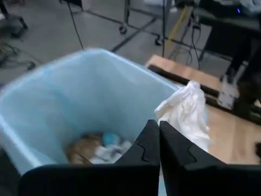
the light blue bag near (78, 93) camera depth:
0.309 meters.
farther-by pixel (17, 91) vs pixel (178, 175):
0.169 meters.
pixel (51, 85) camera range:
0.270 meters.
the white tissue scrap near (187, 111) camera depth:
0.126 meters.
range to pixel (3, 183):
0.643 meters.
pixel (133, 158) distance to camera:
0.062 meters.
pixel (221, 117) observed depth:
0.580 meters.
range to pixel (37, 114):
0.261 meters.
